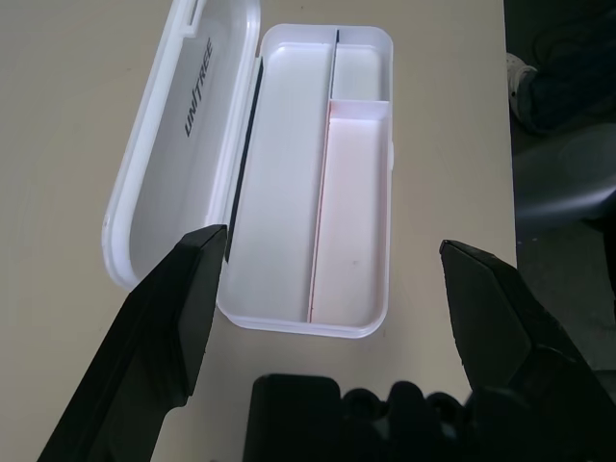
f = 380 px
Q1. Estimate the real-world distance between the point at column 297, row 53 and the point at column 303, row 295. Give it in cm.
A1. 16.2 centimetres

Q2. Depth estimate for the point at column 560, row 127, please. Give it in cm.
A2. 102.8 centimetres

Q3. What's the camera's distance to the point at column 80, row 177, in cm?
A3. 22.8 centimetres

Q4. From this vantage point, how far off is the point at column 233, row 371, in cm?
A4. 18.0 centimetres

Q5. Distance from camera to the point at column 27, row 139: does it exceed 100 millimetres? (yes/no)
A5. yes

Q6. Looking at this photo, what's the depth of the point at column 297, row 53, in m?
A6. 0.251 metres

